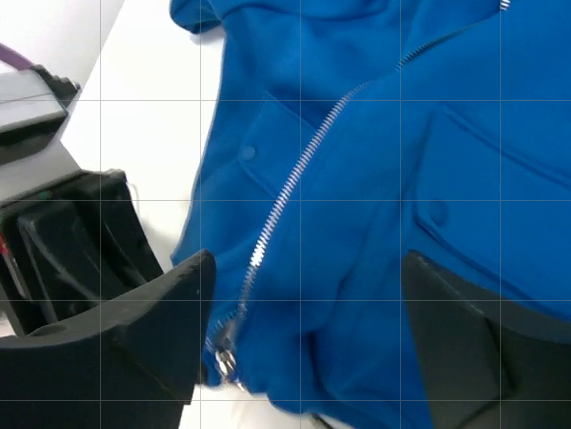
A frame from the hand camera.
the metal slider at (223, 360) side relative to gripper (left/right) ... left
